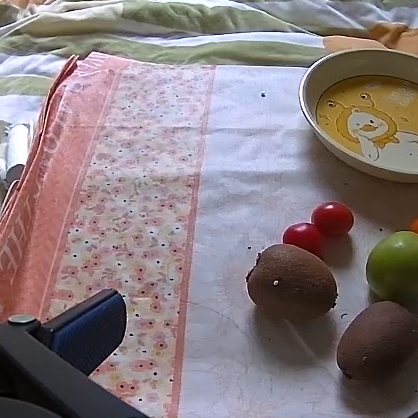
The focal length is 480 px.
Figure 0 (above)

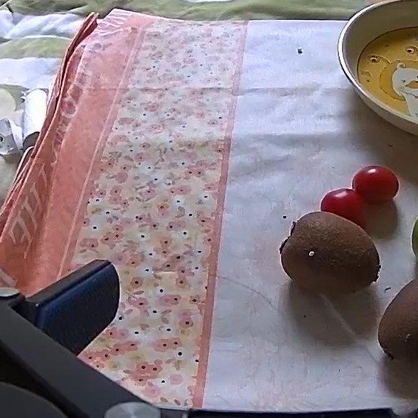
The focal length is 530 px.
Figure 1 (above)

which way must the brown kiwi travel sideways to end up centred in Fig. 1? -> left
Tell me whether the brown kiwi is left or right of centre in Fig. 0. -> right
